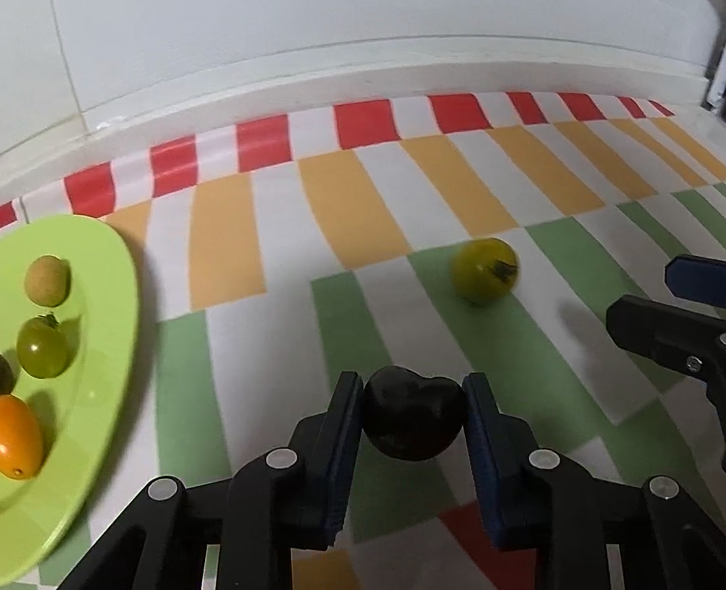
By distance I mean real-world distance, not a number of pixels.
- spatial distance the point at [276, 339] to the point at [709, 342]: 0.157 meters.
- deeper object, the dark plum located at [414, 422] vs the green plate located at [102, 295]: The green plate.
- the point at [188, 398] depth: 0.149 meters.
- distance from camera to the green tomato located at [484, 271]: 0.158 meters.
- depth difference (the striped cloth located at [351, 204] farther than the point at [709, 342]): 0.140 meters.
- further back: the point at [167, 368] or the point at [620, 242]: The point at [620, 242].
